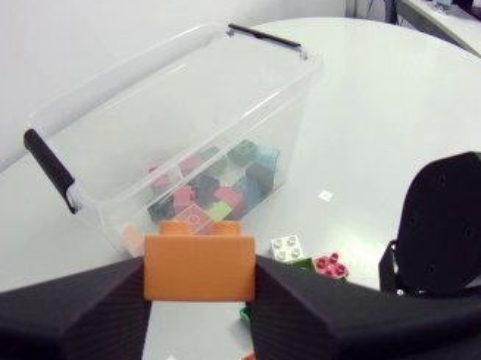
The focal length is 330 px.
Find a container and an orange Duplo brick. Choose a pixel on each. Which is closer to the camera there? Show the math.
Container: at (206, 88), depth ≈ 45.9 cm
Orange Duplo brick: at (197, 265), depth ≈ 9.2 cm
Depths: 9.2 < 45.9
Closer to the camera: orange Duplo brick
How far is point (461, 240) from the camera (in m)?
0.101
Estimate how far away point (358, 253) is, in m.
0.350
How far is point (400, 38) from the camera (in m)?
0.728
